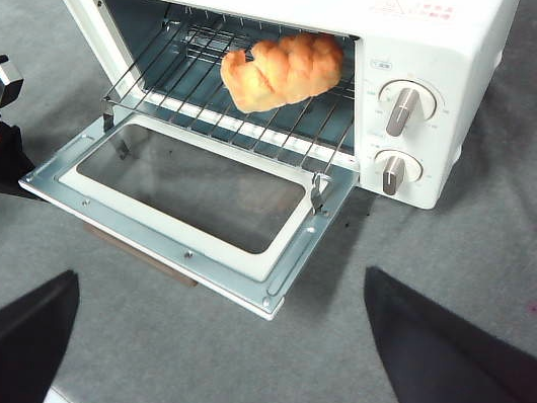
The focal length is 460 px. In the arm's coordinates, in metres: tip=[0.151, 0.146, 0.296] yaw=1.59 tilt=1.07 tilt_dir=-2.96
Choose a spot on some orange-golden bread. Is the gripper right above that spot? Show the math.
Orange-golden bread: pixel (284, 70)
Spot straight below the gripper: below the picture
Offset right in the picture ≈ 0.013 m
Offset up in the picture ≈ 0.257 m
Picture right, in the arm's axes = (cos(yaw), sin(yaw)) = (cos(1.59), sin(1.59)) = (-0.019, 1.000)
Picture up, in the arm's axes = (-sin(yaw), cos(yaw)) = (-1.000, -0.019)
Move = offset right × picture right + offset up × picture up = 0.013 × (-0.019, 1.000) + 0.257 × (-1.000, -0.019) = (-0.257, 0.008) m
New position = tip + move = (0.151, 0.146) + (-0.257, 0.008) = (-0.106, 0.154) m
Distance to move = √((-0.257)² + 0.008²) = 0.257 m
Lined up (within 0.02 m)? 0.257 ≥ 0.02, so no
